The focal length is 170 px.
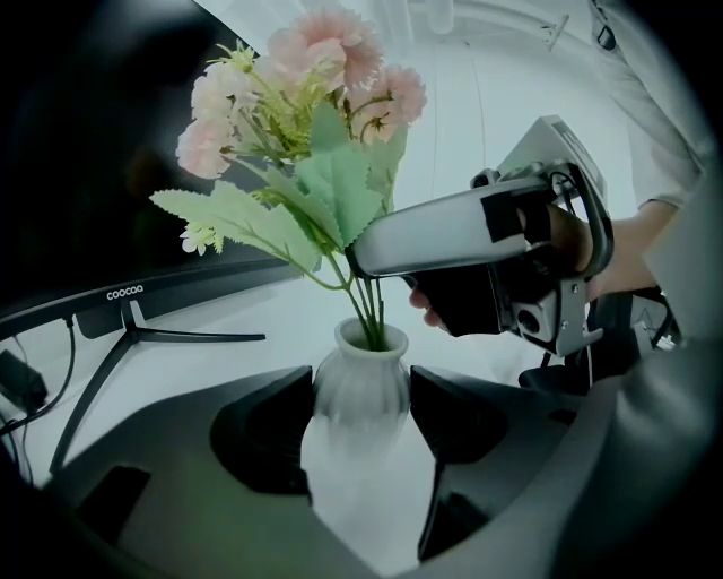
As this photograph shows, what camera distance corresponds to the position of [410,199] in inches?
34.72

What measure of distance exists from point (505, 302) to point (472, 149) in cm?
114.3

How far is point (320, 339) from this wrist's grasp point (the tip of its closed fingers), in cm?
19.4

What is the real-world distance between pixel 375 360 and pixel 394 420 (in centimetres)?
4.0

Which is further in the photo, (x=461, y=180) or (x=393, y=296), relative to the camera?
(x=461, y=180)

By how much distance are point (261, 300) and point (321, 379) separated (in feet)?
1.26

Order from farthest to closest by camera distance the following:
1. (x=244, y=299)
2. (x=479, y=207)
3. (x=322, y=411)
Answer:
(x=244, y=299) > (x=322, y=411) > (x=479, y=207)

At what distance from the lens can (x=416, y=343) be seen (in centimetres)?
31.0

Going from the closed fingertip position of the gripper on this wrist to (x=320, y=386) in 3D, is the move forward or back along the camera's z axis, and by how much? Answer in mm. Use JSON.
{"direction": "back", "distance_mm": 29}

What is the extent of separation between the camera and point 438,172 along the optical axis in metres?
0.81

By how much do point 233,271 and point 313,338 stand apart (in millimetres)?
174

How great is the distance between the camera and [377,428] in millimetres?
74

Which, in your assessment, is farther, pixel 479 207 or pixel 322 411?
pixel 322 411

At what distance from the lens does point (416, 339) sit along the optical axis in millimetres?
324

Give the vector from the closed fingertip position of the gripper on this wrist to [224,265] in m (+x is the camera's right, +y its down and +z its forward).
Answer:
(-0.218, -0.087, 0.107)

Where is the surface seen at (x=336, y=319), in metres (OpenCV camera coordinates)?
(-0.058, 0.070, 0.368)

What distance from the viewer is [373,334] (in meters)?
0.09

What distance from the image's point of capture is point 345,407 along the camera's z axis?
0.07 metres

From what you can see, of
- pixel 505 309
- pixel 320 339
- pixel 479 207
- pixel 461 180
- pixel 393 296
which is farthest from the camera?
pixel 461 180

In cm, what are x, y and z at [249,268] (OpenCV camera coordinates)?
(-19.7, -3.3, 26.4)

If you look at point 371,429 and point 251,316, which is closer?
point 371,429

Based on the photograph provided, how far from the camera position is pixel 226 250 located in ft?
0.70

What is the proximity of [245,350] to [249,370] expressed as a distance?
45 mm

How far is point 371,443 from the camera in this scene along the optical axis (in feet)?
0.25

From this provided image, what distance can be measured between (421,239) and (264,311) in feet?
1.22

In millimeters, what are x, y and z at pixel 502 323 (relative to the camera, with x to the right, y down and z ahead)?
(106, 28, 107)

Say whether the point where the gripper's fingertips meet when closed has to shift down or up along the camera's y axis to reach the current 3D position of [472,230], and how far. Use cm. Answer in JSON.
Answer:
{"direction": "up", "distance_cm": 7.5}
